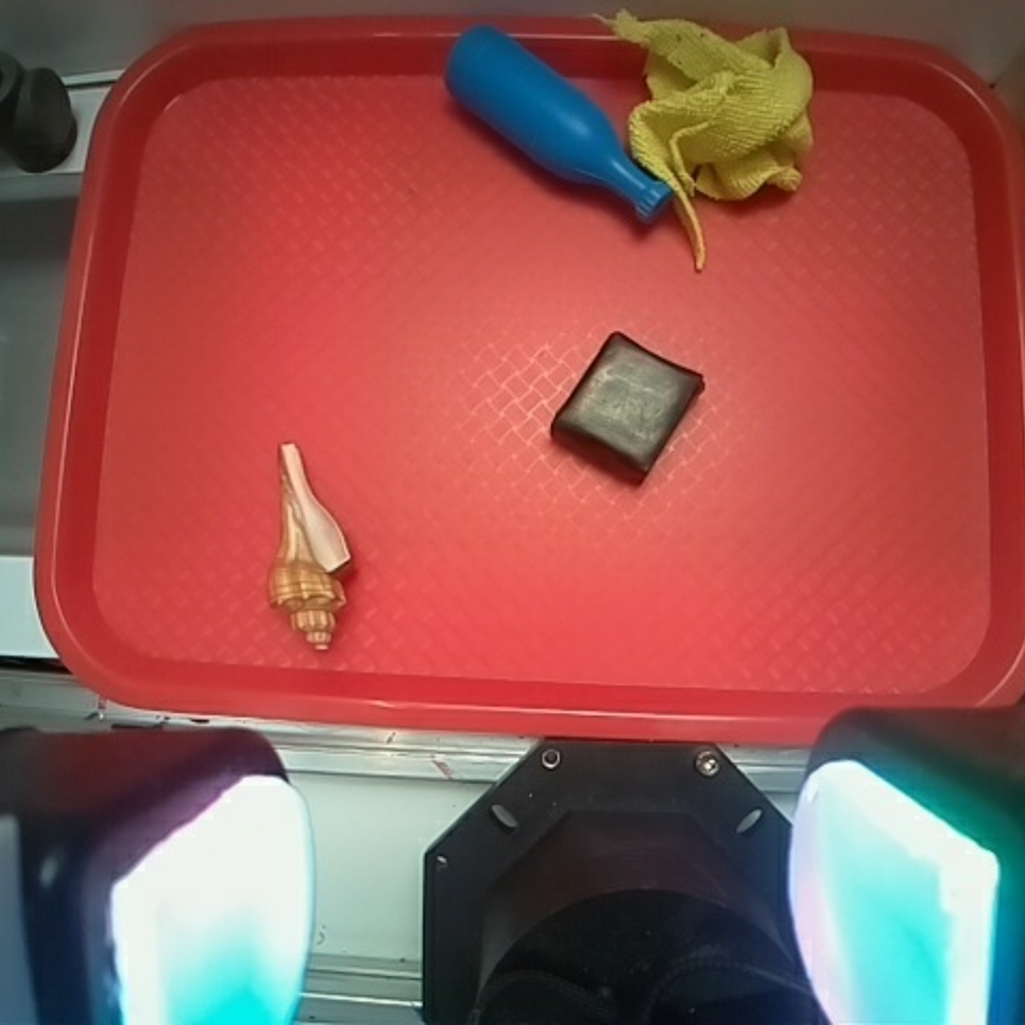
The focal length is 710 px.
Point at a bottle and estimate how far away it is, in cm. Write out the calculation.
Location: (500, 80)
Endpoints: (532, 159), (584, 93)
Size in the image = √((584 - 532)² + (159 - 93)²) = 84 px
Actual size ≈ 3.2 cm
Distance from the camera = focal length × actual size / size in the image = 710 × 3.2 / 84 = 27.0 cm
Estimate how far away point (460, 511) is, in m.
0.29
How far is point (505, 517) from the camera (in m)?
0.29
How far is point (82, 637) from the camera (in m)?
0.28
